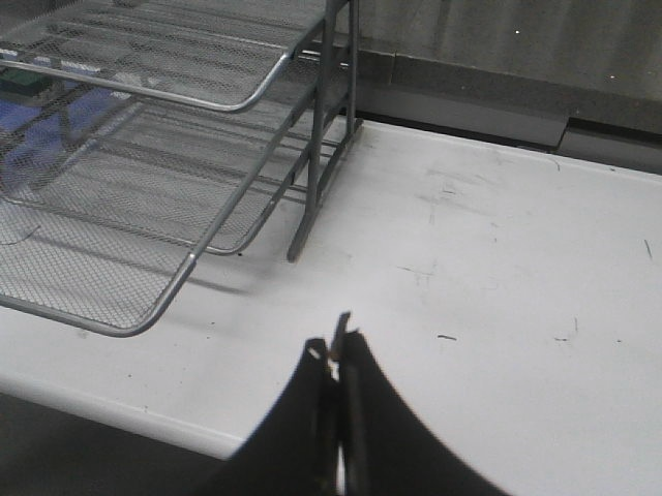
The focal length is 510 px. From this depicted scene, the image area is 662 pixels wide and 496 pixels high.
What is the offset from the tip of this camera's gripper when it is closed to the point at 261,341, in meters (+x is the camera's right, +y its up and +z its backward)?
(-0.056, -0.052, -0.289)

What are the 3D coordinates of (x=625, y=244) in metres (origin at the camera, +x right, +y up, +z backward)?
(0.311, -0.009, -0.537)

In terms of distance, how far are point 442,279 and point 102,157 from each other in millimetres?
393

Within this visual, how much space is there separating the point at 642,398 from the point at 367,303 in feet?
0.73

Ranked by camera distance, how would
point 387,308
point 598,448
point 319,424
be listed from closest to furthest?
point 319,424 → point 598,448 → point 387,308

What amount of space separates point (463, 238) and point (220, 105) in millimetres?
284

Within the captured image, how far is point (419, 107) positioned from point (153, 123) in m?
0.34

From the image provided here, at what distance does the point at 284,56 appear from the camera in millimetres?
368

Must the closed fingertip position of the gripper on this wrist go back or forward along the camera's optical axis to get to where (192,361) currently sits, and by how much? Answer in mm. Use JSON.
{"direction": "forward", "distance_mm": 270}

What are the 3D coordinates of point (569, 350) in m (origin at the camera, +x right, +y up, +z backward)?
(0.198, -0.094, -0.422)

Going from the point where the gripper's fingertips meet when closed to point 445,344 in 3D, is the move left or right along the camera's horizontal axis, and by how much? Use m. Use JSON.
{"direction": "right", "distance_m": 0.093}

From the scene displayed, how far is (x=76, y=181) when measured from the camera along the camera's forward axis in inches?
21.13

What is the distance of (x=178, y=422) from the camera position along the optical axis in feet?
1.15

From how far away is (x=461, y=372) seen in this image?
0.40 m

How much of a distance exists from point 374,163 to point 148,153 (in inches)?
10.38

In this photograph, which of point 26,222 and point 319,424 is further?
point 26,222

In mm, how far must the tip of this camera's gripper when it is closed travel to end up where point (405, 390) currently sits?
284

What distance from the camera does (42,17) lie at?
1.543ft

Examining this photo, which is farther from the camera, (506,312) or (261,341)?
(506,312)

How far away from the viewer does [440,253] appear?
0.50 m

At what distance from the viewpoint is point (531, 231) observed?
54.0 cm

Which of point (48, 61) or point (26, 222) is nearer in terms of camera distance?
point (48, 61)

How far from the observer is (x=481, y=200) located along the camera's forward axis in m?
0.58

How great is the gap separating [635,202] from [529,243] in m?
0.17

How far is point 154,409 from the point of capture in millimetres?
355

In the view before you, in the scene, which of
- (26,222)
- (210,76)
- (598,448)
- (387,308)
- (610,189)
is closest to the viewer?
(598,448)

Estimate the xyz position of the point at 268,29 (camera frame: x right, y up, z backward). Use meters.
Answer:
(-0.057, 0.199, -0.494)
